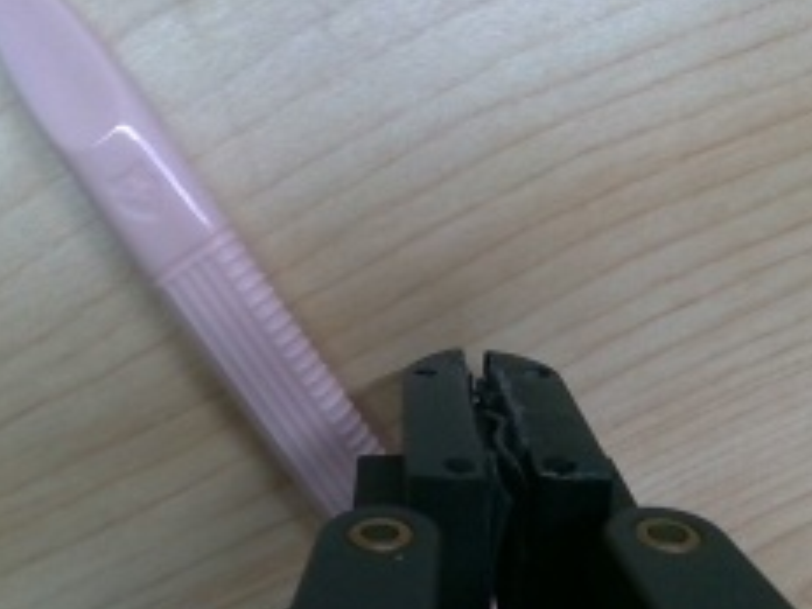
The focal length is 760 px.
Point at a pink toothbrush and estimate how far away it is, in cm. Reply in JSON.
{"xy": [183, 246], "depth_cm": 9.6}
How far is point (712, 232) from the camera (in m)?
0.114
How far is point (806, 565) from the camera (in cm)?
13.0
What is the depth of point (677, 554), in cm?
7.0
